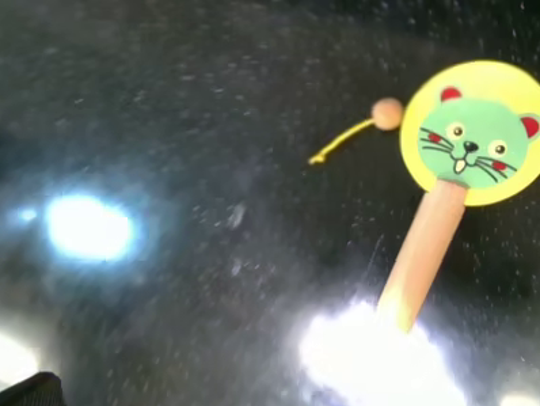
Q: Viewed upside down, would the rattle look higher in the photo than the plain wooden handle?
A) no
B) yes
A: A) no
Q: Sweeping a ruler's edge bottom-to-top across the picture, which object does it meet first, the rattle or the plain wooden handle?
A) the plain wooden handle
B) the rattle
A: A) the plain wooden handle
